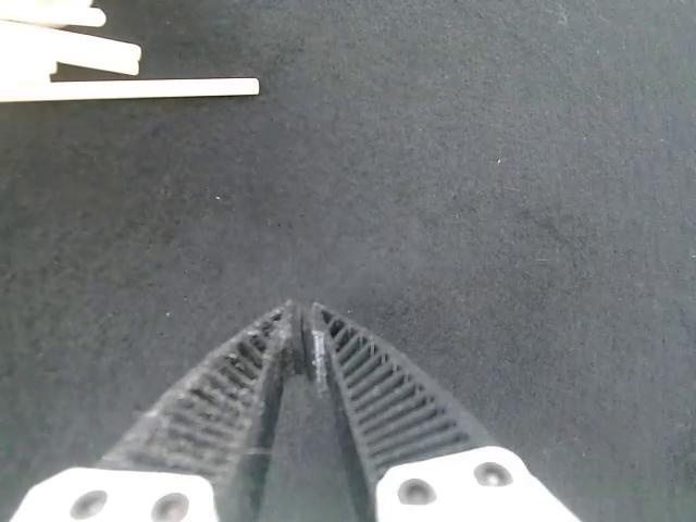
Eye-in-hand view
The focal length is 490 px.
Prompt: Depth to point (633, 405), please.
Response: 19.1 cm

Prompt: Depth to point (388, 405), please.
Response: 9.9 cm

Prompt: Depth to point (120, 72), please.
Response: 17.4 cm

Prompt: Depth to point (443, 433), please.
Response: 9.1 cm

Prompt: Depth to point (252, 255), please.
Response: 17.1 cm

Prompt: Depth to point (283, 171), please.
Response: 18.1 cm

